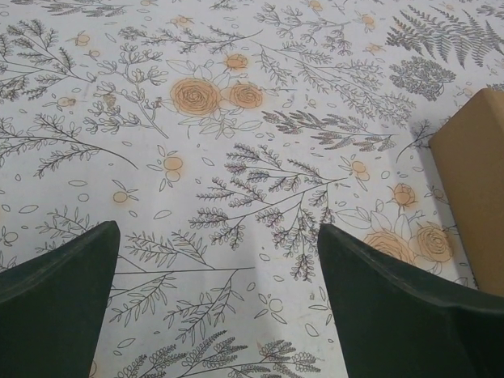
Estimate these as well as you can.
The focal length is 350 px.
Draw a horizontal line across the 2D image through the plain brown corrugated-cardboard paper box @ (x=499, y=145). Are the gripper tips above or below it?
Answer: Below
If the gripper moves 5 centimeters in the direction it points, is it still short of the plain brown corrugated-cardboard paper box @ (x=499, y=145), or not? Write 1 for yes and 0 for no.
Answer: 1
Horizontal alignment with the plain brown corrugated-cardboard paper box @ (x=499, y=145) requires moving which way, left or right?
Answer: Right
